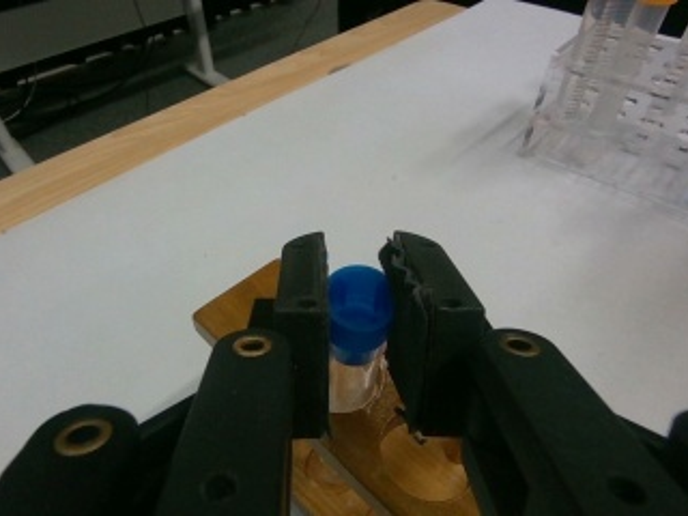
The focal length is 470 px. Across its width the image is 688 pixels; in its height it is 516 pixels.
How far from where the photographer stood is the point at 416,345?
0.256 ft

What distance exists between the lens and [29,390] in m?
0.212

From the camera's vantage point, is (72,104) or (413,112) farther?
(72,104)

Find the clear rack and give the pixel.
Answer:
(676, 119)

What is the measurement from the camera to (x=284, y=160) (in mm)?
346

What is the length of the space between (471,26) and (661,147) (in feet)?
1.004

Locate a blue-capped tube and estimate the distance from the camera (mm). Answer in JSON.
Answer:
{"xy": [357, 323], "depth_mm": 87}

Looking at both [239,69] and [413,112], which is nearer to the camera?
[413,112]

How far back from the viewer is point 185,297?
0.253 metres

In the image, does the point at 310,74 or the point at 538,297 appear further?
the point at 310,74

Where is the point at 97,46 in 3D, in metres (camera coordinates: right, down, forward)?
(-1.026, -0.883, 1.872)

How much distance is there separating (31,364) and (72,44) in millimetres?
1569

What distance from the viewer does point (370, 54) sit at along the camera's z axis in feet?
1.709

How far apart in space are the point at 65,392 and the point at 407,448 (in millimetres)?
181

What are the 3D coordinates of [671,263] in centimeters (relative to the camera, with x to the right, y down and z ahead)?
(18.6, 0.3, 27.6)

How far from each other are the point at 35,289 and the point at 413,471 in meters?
0.247

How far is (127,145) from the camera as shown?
1.294 feet

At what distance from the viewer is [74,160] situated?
1.240ft

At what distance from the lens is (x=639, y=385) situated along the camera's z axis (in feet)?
0.725
